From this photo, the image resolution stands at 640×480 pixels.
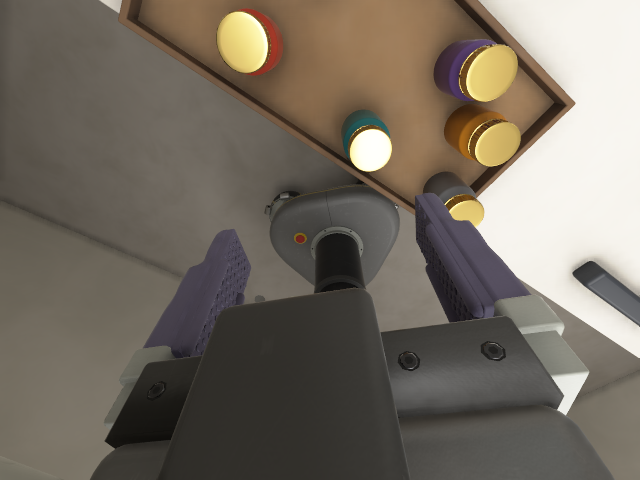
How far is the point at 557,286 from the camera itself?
0.55 meters

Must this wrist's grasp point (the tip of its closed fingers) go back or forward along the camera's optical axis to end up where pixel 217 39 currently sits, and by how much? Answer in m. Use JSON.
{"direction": "forward", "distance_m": 0.104}

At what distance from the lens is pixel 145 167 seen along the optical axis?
46.99 inches

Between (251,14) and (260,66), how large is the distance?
0.04 meters

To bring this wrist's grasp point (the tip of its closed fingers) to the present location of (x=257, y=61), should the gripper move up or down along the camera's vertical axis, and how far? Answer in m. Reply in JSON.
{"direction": "up", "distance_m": 0.163}

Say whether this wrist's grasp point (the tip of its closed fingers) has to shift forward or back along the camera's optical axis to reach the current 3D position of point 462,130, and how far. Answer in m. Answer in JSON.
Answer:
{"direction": "forward", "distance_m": 0.178}

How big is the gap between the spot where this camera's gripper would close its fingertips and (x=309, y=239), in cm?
91.7

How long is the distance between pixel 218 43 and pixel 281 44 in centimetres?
8.2

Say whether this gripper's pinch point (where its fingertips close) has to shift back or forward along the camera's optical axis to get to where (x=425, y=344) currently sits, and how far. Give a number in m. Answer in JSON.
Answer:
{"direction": "back", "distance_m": 0.092}

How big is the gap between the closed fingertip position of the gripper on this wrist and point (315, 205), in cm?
84.9

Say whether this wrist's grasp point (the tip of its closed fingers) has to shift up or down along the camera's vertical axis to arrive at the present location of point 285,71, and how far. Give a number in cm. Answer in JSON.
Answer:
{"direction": "up", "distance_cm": 20.1}

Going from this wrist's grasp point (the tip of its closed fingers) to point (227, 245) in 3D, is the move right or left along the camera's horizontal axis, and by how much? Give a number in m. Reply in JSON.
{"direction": "left", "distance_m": 0.049}

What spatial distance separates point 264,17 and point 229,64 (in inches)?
2.28

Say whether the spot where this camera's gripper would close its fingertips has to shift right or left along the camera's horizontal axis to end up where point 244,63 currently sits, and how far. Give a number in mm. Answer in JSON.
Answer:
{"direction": "left", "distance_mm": 74}

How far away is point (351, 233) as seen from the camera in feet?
3.45

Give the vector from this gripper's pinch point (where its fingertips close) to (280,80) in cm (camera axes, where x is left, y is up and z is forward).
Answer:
(5.2, 19.3, 19.9)

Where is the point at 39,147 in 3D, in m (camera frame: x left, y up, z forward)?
(1.111, 0.366, 1.151)

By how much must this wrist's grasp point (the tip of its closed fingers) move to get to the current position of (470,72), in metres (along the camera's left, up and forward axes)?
(-0.139, 0.155, 0.117)

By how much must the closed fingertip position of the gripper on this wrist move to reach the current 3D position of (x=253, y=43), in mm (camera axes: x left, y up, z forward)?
(64, 175, 105)

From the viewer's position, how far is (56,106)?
1.07 meters
